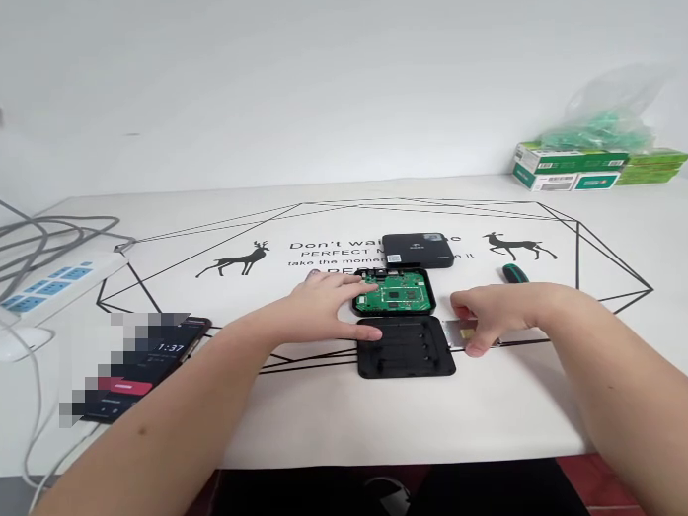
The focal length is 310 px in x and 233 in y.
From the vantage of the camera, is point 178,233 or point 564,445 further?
point 178,233

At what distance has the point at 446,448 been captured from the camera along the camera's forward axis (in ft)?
0.835

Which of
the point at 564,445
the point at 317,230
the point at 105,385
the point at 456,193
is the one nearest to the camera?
the point at 564,445

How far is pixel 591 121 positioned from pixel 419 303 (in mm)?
724

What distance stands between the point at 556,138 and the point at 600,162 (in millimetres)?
114

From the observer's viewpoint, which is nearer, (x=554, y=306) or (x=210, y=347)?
(x=554, y=306)

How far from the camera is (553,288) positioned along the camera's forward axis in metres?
0.272

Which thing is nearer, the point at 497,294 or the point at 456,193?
the point at 497,294

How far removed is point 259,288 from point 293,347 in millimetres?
150

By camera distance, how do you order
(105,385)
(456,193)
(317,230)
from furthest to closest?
(456,193) → (317,230) → (105,385)

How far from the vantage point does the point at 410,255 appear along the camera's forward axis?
1.598 feet

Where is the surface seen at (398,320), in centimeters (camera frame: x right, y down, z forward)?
(7.0, 10.6, 38.4)

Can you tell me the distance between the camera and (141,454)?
22.1 cm

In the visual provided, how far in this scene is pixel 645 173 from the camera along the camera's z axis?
70.0 centimetres

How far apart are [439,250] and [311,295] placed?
0.850ft

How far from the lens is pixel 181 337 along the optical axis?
39.3cm

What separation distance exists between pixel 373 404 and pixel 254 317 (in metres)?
0.164

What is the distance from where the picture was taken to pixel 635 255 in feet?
1.550

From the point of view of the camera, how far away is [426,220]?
623mm

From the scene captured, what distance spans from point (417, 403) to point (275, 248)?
0.410 m

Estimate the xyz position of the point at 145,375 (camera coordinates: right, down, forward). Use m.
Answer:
(-0.218, 0.172, 0.340)

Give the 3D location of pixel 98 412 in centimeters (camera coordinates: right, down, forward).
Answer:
(-24.8, 20.7, 31.0)

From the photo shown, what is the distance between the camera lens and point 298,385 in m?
0.315
